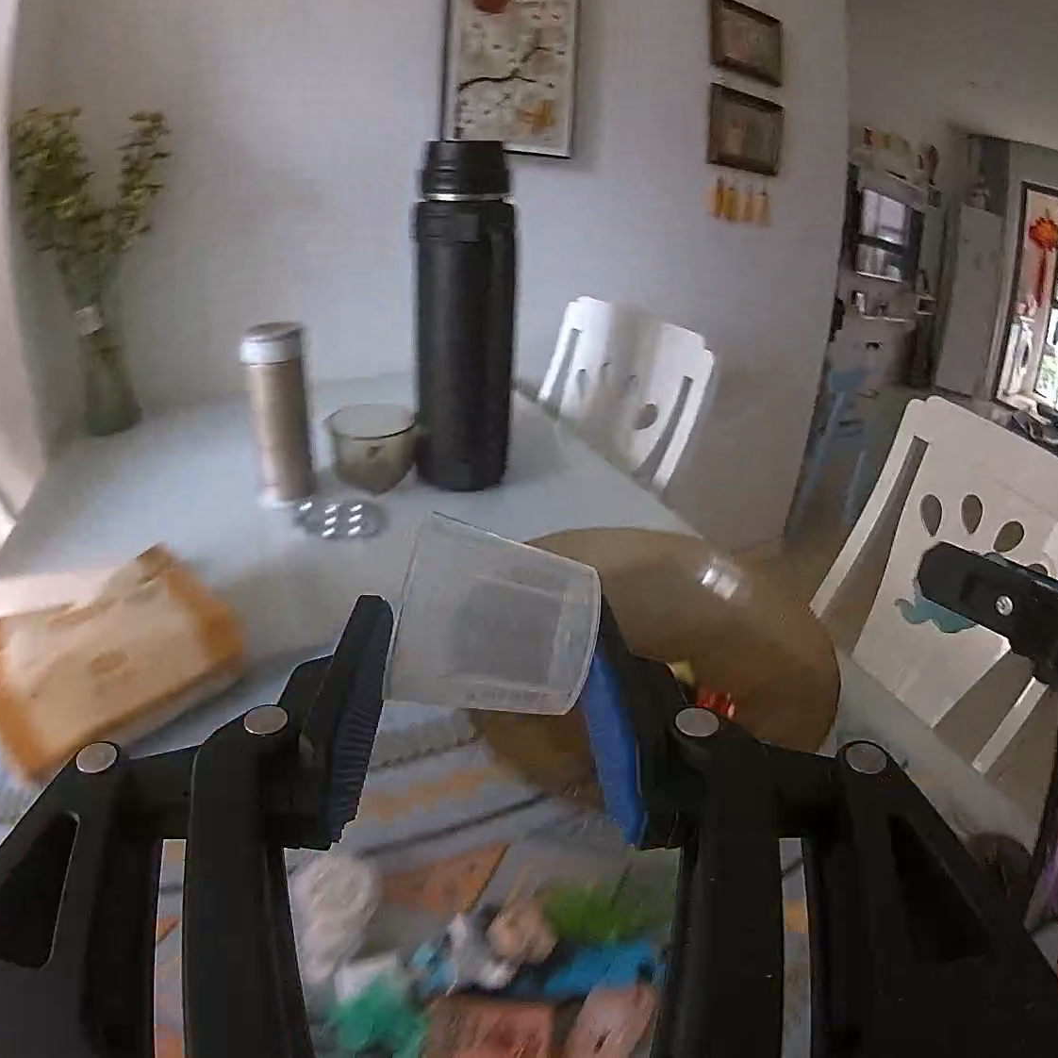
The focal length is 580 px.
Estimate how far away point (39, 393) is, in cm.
66.5
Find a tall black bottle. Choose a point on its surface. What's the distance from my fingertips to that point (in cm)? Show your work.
Where the fingertips would meet: pixel (476, 613), depth ≈ 13.1 cm
Tall black bottle: pixel (465, 217), depth ≈ 52.5 cm
Forward = object depth − fingertip depth = 52.5 − 13.1 = 39.4 cm
Right of the fingertips ≈ -1.1 cm
Down from the fingertips ≈ -27.1 cm
Distance = √(forward² + right² + down²) = √(39.4² + (-1.1)² + (-27.1)²) = 47.8 cm
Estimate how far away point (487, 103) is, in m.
0.869
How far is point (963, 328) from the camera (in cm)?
348.4
